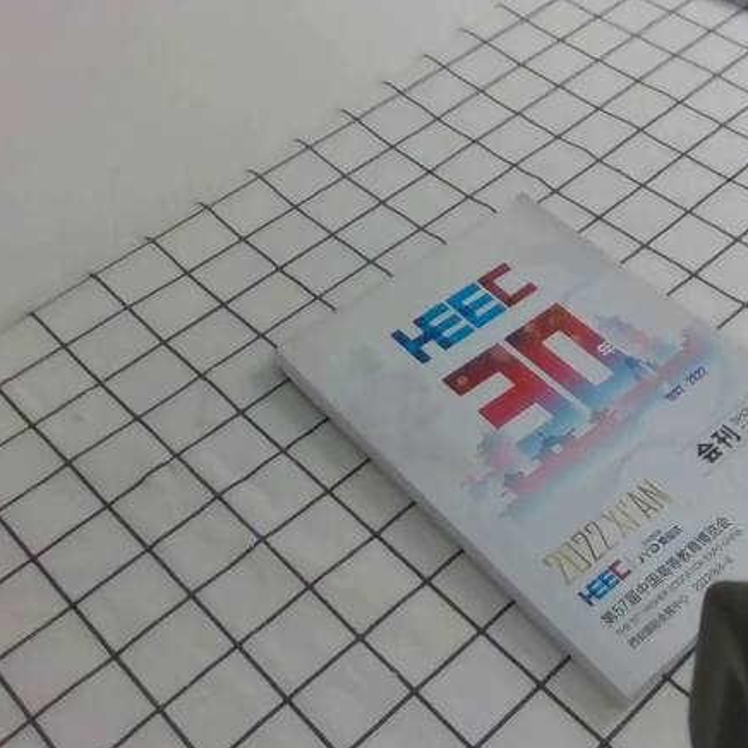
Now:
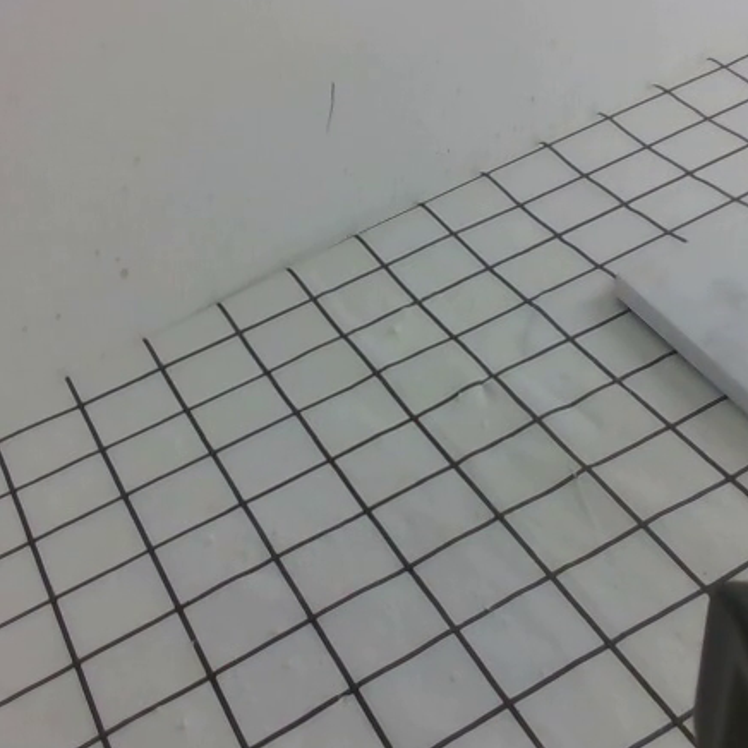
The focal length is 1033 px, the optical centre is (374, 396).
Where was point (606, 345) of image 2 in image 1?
[272, 416]
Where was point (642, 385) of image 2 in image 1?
[303, 453]
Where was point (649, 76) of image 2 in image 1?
[295, 129]
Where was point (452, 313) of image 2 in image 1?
[134, 393]
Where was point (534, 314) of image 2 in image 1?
[208, 389]
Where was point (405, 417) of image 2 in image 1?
[100, 506]
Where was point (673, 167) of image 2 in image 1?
[318, 228]
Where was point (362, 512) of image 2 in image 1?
[68, 607]
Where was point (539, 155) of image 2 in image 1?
[200, 218]
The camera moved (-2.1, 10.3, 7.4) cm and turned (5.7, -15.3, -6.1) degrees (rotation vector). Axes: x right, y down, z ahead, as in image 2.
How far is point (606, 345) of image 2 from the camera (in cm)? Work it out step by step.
In image 1: (272, 416)
Lens distortion: small
Without the rotation = (272, 416) rotated by (-5.7, 15.3, 6.1) degrees = (543, 524)
Parallax in y = 524 - 345 = 179 px
Pixels from centre = 524 - 396 = 128 px
Depth = (focal length * move down - pixels from centre * move ahead) / parallax = (1033 * 10.3 - 128 * 7.4) / 179 = (10639.9 - 947.2) / 179 = 9692.7 / 179 = 54.1 cm
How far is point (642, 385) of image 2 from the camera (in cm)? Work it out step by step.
In image 1: (303, 453)
Lens distortion: small
Without the rotation = (303, 453) rotated by (-5.7, 15.3, 6.1) degrees = (571, 566)
Parallax in y = 566 - 385 = 181 px
Pixels from centre = 566 - 396 = 170 px
Depth = (focal length * move down - pixels from centre * move ahead) / parallax = (1033 * 10.3 - 170 * 7.4) / 181 = (10639.9 - 1258) / 181 = 9381.9 / 181 = 51.8 cm
